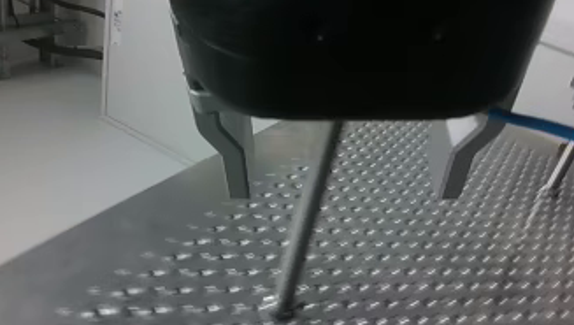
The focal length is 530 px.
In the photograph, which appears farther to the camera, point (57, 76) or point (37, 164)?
point (57, 76)

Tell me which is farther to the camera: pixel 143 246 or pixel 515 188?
pixel 515 188

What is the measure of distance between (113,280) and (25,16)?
6.031ft

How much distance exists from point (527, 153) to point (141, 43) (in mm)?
1250

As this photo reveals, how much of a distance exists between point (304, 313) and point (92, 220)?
0.476 feet

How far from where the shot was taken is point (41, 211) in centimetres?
133.8

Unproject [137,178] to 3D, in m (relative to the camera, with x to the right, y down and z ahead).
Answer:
(-0.426, 0.045, 1.541)

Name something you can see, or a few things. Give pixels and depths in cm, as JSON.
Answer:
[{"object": "post", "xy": [299, 250], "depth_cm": 28.4}]

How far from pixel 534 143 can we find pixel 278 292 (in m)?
0.458

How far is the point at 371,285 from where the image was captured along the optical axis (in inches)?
13.55

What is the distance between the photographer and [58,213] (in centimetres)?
134.7

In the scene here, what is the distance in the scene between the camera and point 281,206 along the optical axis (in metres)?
0.401

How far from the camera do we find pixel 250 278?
325mm

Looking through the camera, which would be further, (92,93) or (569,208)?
(92,93)

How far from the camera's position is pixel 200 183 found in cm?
40.3

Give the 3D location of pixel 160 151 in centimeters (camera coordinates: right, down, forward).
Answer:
(-39.5, -3.3, 168.4)

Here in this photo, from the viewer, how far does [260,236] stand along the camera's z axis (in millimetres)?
363

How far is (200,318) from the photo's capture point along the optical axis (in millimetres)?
291
